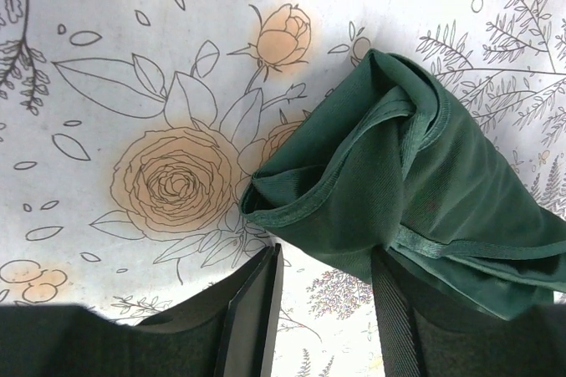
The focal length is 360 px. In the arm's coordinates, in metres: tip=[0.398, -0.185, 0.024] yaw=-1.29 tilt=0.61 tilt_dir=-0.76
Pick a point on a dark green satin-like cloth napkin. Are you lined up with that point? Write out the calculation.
Dark green satin-like cloth napkin: pixel (388, 175)
Where the gripper would land if lowered vertically: (324, 249)
Offset right in the image ≈ 0.018 m
Offset up in the image ≈ 0.036 m
Image right, in the arm's axes = (cos(yaw), sin(yaw)) = (cos(-1.29), sin(-1.29)) = (0.277, -0.961)
Image up, in the arm's axes = (-sin(yaw), cos(yaw)) = (0.961, 0.277)
Move = offset right × image right + offset up × image up = 0.018 × (0.277, -0.961) + 0.036 × (0.961, 0.277) = (0.040, -0.007) m
New position = tip + move = (0.398, -0.185) + (0.040, -0.007) = (0.438, -0.192) m
Distance to move = √(0.040² + (-0.007)²) = 0.041 m
Lined up (within 0.02 m)? 0.041 ≥ 0.02, so no
